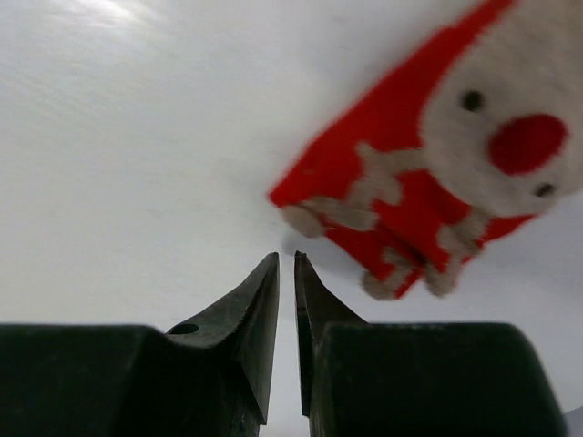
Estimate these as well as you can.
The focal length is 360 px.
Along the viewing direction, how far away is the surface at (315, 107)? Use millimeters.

119 millimeters

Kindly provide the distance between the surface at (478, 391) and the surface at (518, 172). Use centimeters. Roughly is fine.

11 centimeters

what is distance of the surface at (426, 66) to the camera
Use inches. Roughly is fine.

4 inches

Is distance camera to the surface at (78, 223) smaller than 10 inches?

yep

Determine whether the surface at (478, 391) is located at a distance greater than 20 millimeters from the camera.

yep

